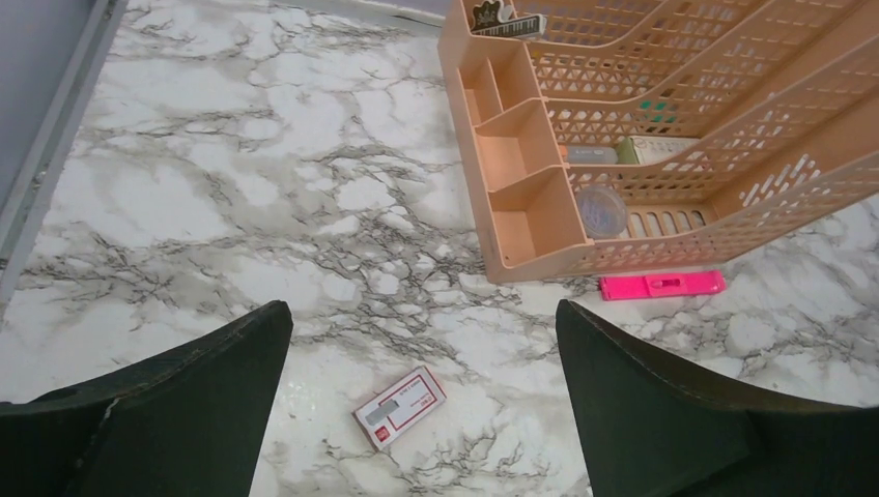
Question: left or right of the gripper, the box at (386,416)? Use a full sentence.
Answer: The box at (386,416) lies to the gripper's left.

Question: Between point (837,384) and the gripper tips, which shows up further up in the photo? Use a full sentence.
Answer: The gripper tips are further up in the photo.

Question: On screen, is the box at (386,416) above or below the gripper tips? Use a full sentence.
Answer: In the frame, the box at (386,416) is below the gripper tips.

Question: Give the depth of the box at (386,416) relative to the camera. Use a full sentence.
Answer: Relative to the camera, the box at (386,416) sits at a depth of 36.5cm.

